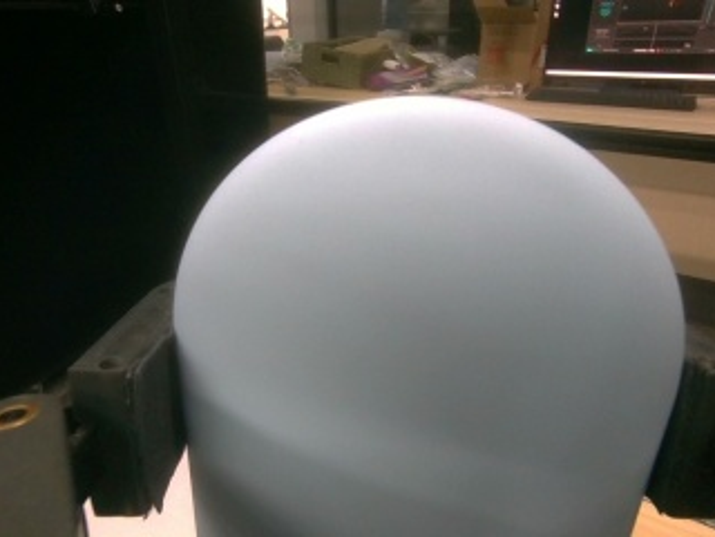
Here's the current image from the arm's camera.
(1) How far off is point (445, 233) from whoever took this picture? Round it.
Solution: approximately 7 cm
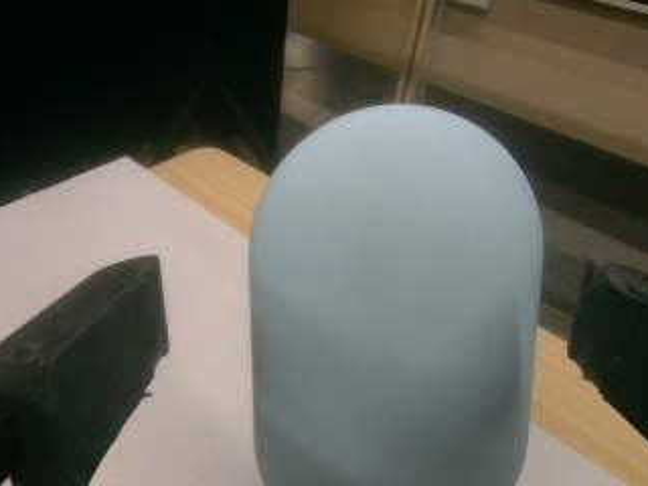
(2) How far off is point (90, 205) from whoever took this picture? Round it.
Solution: approximately 38 cm
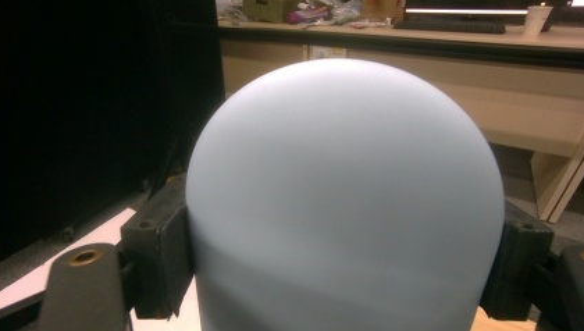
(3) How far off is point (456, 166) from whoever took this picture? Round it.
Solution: approximately 6 cm
